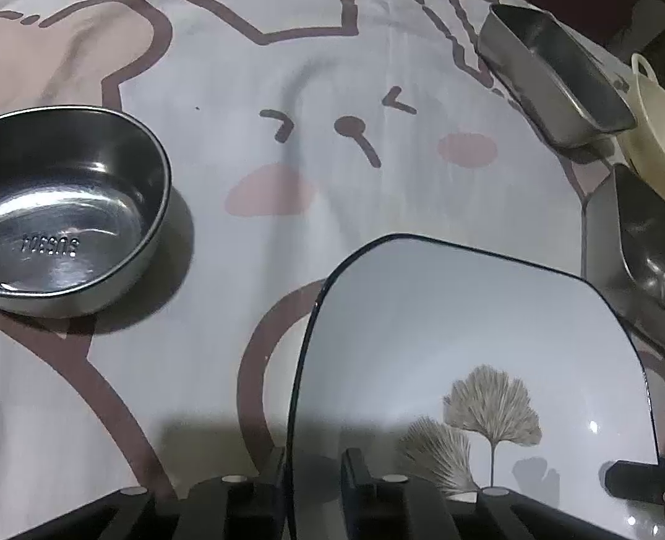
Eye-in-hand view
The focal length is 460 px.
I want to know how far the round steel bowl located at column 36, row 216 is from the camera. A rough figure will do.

Approx. 7 in.

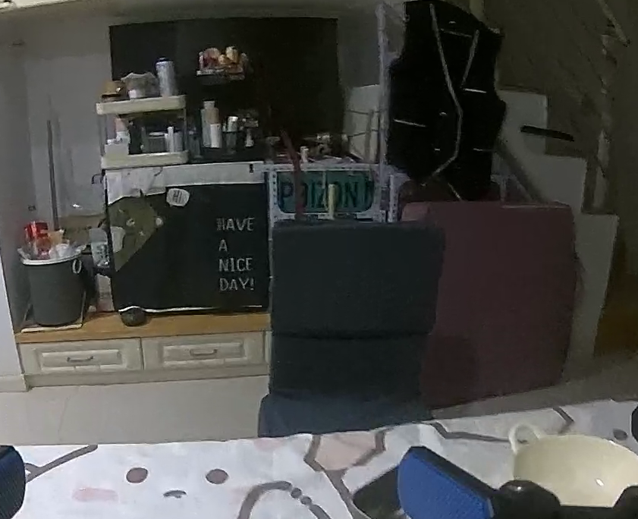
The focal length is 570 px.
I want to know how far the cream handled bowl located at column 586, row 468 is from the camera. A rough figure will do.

Approx. 22 in.

